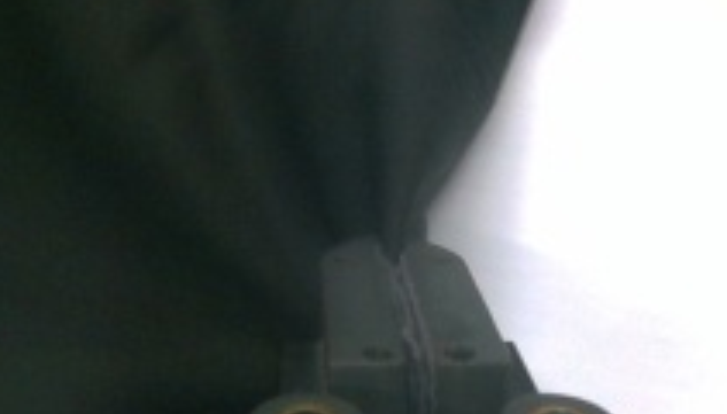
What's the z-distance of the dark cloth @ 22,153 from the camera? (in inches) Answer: 6.3 inches
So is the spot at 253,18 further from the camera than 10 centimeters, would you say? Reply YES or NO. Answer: YES
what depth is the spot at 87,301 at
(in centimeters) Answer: 13.6 centimeters
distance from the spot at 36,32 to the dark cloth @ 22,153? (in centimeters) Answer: 2.8 centimeters
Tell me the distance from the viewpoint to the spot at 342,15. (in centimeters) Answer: 15.0 centimeters
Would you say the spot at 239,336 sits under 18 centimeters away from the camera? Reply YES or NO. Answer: YES
